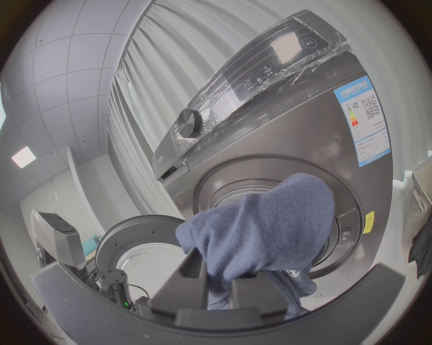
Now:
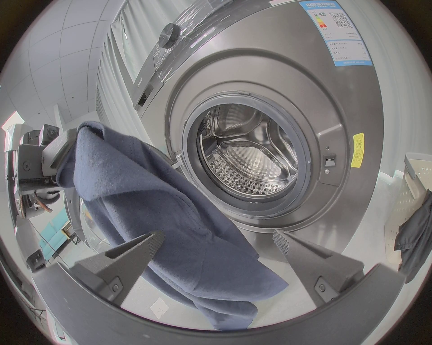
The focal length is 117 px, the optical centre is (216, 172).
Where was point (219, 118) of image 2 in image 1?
hidden
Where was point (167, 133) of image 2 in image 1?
[195, 208]
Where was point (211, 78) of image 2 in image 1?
[239, 174]
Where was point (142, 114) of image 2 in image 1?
[166, 185]
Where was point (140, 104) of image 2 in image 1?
[163, 177]
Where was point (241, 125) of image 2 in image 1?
hidden
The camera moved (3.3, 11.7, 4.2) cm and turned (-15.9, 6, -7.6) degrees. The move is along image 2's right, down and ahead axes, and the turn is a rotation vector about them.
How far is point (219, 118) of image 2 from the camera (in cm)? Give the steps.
In image 1: hidden, so can't triangulate
Depth by eye ≈ 54.6 cm
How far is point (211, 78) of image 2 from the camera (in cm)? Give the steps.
In image 1: (239, 174)
Lens distortion: too large to triangulate
Depth by eye ≈ 17.5 cm
